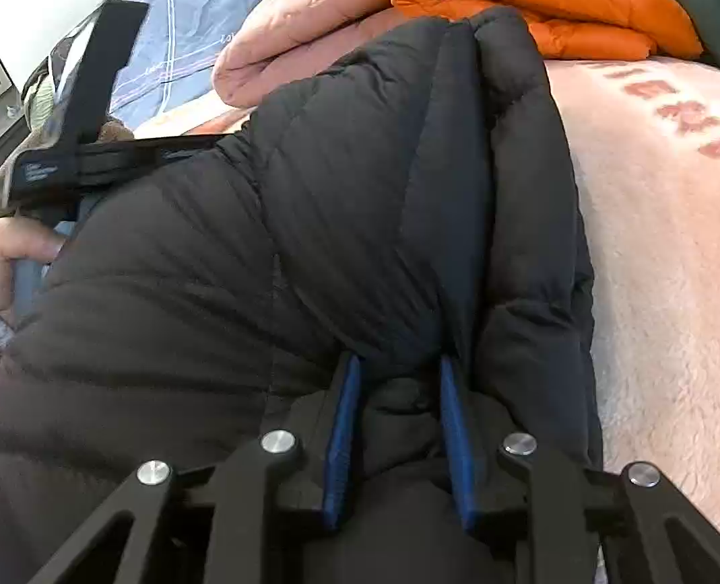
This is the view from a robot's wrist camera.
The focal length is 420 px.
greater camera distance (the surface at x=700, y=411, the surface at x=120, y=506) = the surface at x=700, y=411
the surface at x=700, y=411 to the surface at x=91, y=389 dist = 17.7cm
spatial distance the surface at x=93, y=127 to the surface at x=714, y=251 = 28.2cm
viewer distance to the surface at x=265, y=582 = 5.1cm
